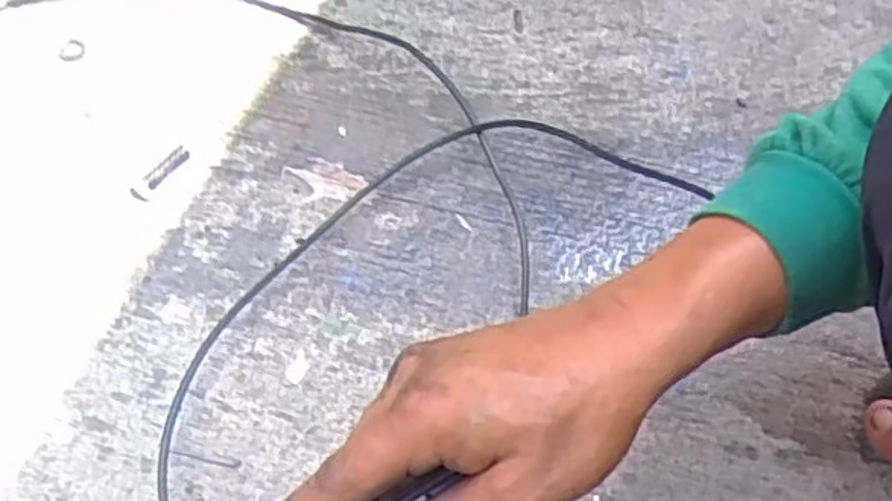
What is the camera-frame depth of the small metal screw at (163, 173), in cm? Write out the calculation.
Edge pixels: (135, 197), (185, 148)
Physical size parallel to the image plane ≈ 4.9 cm
Apparent size = √((185 − 135)² + (197 − 148)²) = 70 px
Focal length ≈ 870 px
Depth = focal length × physical size ÷ apparent size = 870 × 4.9 ÷ 70 = 60.9 cm
